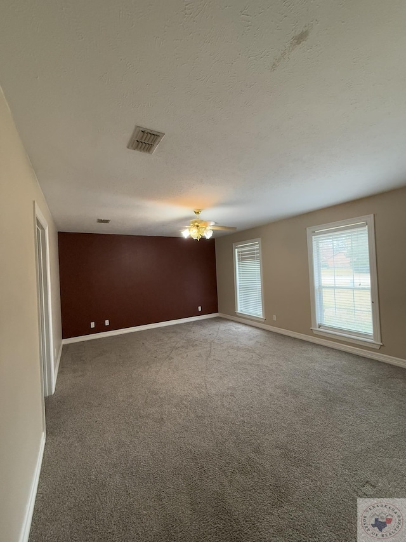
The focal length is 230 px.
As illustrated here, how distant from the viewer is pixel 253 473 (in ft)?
5.22

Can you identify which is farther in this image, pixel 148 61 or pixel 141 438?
pixel 141 438

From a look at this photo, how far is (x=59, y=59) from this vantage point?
103 cm

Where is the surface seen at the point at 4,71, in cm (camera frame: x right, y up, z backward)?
(-93, 93, -106)

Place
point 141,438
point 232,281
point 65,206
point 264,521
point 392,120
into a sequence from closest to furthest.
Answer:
point 264,521
point 392,120
point 141,438
point 65,206
point 232,281

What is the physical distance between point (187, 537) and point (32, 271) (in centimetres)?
204

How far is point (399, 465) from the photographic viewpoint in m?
1.62

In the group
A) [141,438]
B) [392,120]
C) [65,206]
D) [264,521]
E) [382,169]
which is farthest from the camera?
[65,206]

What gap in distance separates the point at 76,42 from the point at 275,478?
2648mm

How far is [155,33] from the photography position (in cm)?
94

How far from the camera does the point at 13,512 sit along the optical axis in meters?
1.09

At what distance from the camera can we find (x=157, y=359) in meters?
3.78

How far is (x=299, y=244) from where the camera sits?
4.52m

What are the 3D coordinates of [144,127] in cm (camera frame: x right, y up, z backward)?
(-40, 98, -156)

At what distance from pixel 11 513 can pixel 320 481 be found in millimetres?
1753

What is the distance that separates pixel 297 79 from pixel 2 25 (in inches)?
52.2

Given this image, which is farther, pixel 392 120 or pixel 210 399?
pixel 210 399

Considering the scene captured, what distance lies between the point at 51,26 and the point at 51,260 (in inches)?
129

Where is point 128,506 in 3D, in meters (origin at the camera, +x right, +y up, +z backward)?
(-0.46, -1.44, -1.39)

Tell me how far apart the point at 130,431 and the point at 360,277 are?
3787 mm

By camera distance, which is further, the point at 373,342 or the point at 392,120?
the point at 373,342

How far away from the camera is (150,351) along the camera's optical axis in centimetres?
418

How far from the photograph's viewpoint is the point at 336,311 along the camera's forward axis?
3994mm
